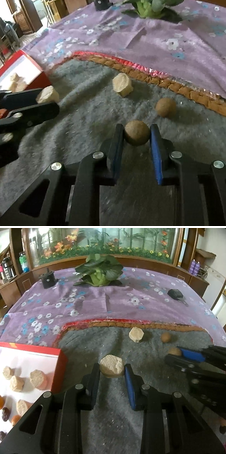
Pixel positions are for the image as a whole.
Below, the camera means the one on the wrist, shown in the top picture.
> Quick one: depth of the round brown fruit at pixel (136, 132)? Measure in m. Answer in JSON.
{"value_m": 0.107}
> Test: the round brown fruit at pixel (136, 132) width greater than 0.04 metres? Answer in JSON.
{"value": false}
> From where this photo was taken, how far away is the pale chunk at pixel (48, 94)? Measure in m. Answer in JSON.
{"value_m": 0.123}
